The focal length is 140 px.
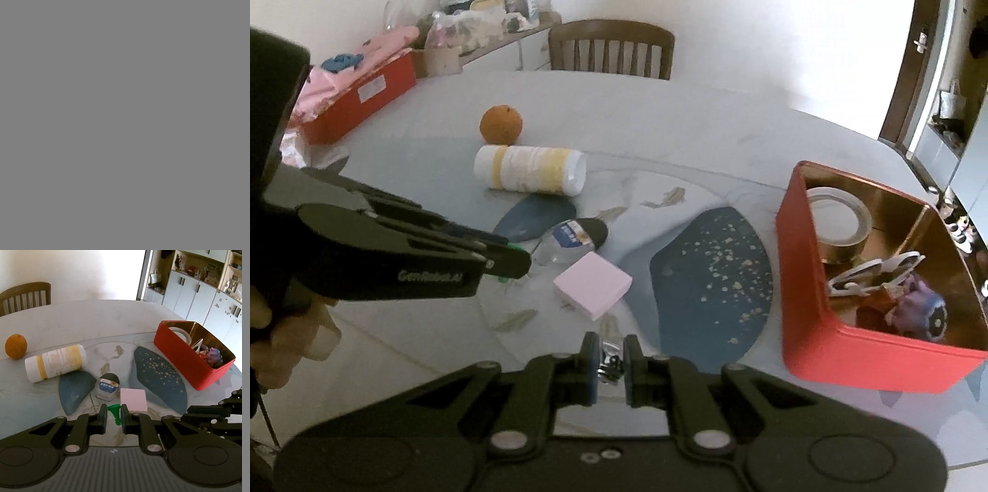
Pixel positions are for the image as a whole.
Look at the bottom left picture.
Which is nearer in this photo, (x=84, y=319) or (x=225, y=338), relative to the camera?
(x=84, y=319)

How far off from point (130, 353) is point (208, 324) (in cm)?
204.2

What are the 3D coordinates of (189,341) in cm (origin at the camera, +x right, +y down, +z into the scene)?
(17.4, -7.5, 32.0)

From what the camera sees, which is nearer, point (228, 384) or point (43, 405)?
point (43, 405)

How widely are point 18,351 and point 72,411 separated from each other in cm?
17.5

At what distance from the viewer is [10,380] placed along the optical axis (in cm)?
20.5

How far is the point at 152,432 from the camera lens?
0.243 ft

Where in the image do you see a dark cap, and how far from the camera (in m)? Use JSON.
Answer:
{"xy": [108, 386], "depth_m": 0.218}

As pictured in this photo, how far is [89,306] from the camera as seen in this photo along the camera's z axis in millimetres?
472

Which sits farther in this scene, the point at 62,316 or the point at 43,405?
the point at 62,316

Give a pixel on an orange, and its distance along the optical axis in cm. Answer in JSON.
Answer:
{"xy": [16, 346], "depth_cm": 22.1}

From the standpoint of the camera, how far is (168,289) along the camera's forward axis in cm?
218.7

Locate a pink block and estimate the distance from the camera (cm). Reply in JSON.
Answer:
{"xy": [133, 400], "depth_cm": 21.5}

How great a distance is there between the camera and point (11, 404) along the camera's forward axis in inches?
6.87

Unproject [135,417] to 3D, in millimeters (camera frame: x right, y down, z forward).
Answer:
(11, 35, 99)

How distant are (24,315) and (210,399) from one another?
0.610m

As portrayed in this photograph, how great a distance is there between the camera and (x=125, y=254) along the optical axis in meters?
0.914

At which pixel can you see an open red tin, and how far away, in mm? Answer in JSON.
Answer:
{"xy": [189, 359], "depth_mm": 265}

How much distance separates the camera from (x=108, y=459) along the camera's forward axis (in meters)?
0.051

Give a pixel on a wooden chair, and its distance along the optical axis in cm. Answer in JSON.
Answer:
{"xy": [25, 288], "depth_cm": 71.2}

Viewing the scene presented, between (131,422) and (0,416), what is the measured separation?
0.213 meters

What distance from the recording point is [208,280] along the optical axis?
1.569 meters
